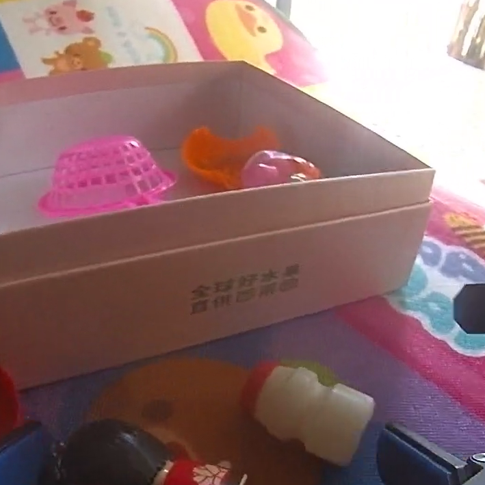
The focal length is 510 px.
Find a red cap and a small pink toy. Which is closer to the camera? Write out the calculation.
Red cap: pixel (258, 386), depth ≈ 18.0 cm
Small pink toy: pixel (278, 166), depth ≈ 24.3 cm
Depths: 18.0 < 24.3
Closer: red cap
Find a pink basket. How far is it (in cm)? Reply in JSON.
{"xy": [108, 176], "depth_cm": 27.3}
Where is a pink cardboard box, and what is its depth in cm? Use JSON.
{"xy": [202, 281], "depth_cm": 19.2}
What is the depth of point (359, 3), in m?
2.292
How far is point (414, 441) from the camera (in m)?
0.114
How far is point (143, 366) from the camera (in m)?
0.204
